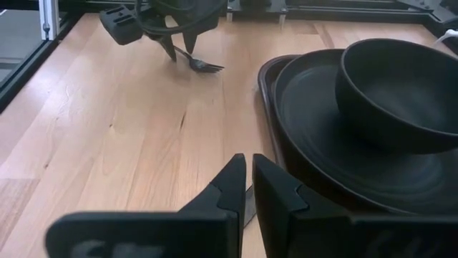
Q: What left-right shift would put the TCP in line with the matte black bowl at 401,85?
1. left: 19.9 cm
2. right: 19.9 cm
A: 2
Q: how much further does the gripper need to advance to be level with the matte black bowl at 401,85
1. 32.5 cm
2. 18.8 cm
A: 2
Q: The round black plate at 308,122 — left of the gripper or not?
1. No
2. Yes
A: 1
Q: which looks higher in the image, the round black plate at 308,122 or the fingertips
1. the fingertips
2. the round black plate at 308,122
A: 2
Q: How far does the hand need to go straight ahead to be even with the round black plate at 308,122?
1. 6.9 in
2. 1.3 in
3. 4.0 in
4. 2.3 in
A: 1
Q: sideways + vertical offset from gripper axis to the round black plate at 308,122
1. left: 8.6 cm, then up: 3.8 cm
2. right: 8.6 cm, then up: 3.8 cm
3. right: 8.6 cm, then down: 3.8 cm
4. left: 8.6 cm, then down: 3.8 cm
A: 3
